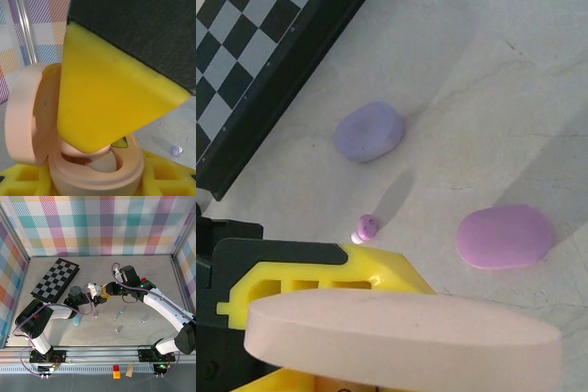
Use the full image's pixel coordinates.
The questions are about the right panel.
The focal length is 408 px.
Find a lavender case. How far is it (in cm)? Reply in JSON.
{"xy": [368, 130], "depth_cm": 33.4}
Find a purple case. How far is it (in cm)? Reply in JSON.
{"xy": [503, 236], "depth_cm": 26.1}
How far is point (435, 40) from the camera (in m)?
0.34
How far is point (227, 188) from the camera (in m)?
0.46
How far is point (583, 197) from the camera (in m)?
0.26
